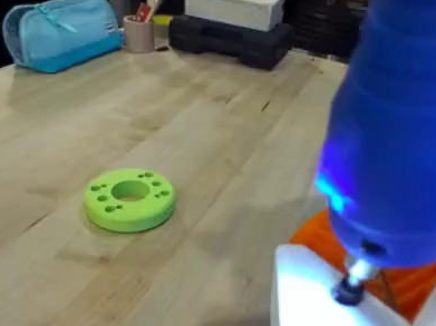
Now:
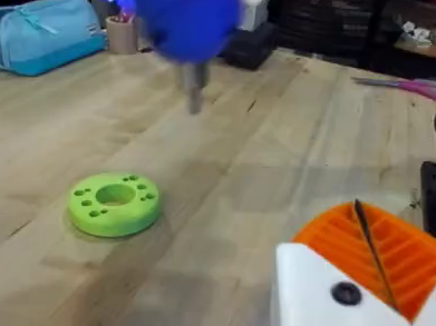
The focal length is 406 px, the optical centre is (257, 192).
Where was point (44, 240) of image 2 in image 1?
[60, 234]
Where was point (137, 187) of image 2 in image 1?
[152, 184]
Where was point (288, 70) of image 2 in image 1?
[302, 71]
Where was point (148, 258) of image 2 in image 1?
[162, 254]
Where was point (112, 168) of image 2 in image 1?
[127, 164]
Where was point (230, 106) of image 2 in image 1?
[244, 105]
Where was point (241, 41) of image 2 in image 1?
[256, 41]
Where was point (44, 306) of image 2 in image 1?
[59, 298]
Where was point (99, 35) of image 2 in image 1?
[117, 33]
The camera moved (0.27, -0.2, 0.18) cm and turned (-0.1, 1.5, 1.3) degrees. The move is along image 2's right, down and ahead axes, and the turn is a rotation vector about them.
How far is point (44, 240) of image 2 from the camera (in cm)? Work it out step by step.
Match in image 1: (60, 234)
Lens distortion: small
With the camera's turn undone = (60, 234) rotated by (0.1, -1.5, -1.3) degrees = (48, 238)
Parallax in x = 48 - 44 = 4 px, too small to triangulate
Depth by eye ~ 39.3 cm
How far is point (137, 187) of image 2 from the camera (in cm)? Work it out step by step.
Match in image 1: (152, 184)
Lens distortion: small
With the camera's turn undone = (152, 184) rotated by (0.1, -1.5, -1.3) degrees = (140, 186)
Parallax in x = 140 - 137 = 3 px, too small to triangulate
Depth by eye ~ 44.6 cm
